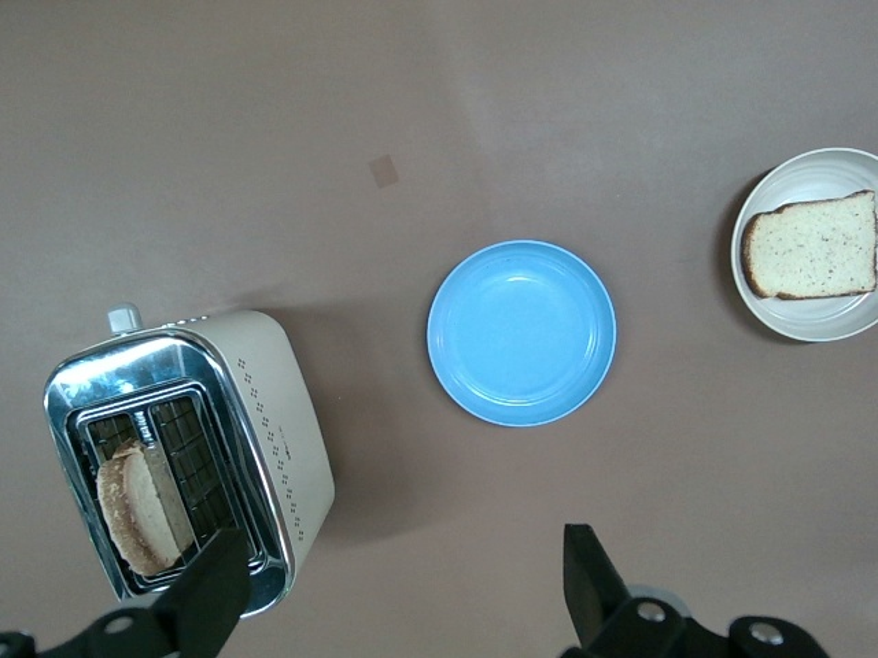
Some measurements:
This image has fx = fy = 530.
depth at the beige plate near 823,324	56.6 centimetres
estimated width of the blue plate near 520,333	20.0 centimetres
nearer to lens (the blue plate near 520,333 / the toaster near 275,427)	the toaster
